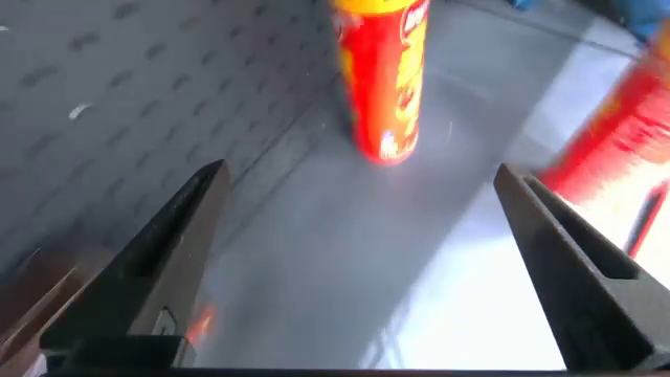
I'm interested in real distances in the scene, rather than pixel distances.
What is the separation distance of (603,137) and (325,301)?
0.236 meters

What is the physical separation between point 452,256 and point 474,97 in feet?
0.613

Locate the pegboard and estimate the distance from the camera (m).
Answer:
[136, 94], 0.197 m

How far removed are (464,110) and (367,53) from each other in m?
0.188

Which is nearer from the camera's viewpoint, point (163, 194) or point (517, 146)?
point (163, 194)

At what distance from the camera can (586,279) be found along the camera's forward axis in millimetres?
76

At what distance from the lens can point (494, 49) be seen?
415 millimetres

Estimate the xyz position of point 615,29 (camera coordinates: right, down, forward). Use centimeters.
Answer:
(33.1, -18.9, 40.4)

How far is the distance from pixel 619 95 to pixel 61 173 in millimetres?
320

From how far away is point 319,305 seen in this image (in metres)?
0.299

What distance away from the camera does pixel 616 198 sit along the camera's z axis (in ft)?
0.794

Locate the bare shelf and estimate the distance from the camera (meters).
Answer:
(366, 272), 0.307 meters

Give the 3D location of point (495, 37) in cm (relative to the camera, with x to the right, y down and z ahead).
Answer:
(20.1, -19.0, 42.6)

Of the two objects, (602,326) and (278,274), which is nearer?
(602,326)

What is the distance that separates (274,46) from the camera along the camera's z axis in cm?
26.2

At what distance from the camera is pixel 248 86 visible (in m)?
0.261

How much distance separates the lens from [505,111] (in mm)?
370

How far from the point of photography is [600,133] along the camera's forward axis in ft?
0.718

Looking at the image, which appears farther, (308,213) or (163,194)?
(308,213)
